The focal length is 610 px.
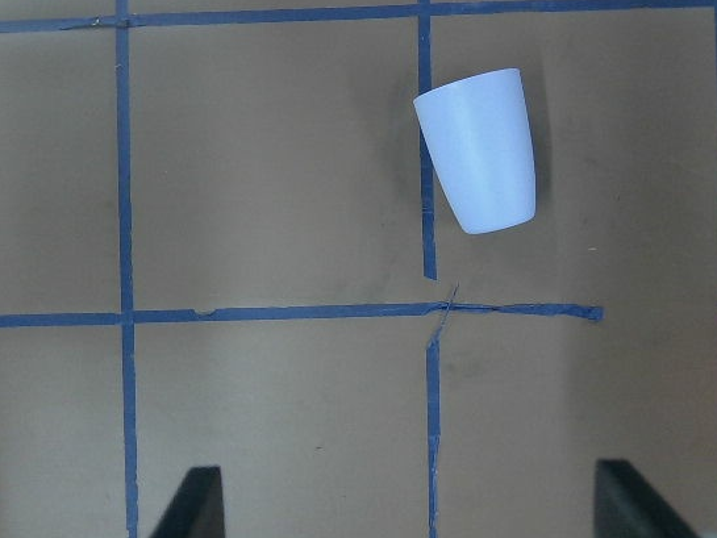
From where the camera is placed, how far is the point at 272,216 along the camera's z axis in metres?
0.49

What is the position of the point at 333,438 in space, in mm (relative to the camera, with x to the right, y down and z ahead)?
(-20, 136, 492)

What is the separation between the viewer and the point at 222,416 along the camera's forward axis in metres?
0.49

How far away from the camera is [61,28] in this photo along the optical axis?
1.598 feet

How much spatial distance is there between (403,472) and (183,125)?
329 mm

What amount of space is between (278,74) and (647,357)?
37.0cm

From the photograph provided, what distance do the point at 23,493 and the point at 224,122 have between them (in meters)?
0.34

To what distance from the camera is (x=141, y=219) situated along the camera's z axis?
1.607ft

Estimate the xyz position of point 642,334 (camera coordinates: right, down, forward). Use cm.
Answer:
(22.5, 5.2, 48.5)

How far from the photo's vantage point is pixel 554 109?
483 millimetres

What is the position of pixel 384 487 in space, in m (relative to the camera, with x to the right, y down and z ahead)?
(0.021, 0.175, 0.492)

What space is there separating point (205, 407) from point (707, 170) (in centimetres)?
44.1

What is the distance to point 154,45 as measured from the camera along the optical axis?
48.6 cm

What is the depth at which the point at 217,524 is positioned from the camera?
143 millimetres

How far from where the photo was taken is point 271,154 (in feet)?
1.60

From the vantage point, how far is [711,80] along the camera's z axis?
0.48m

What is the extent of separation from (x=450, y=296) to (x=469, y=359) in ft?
0.17

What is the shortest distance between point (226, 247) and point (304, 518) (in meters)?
0.23
